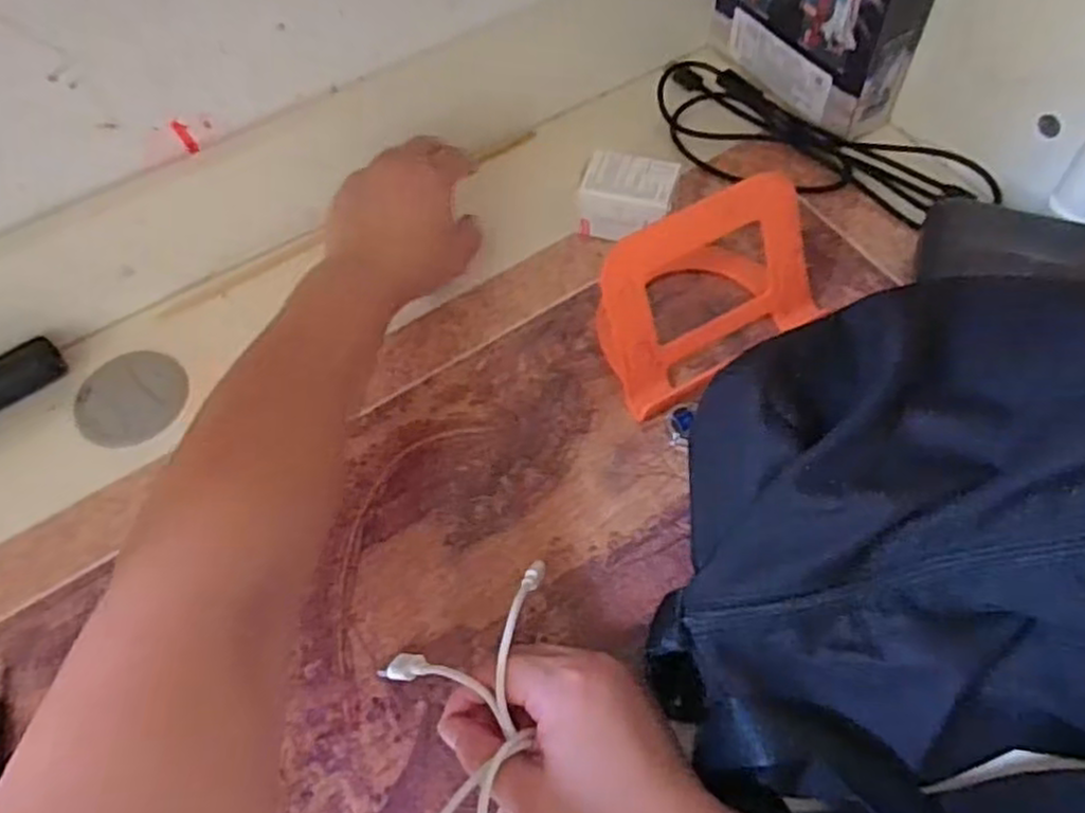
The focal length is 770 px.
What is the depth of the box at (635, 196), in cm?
51.3
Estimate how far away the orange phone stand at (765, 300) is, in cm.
45.5
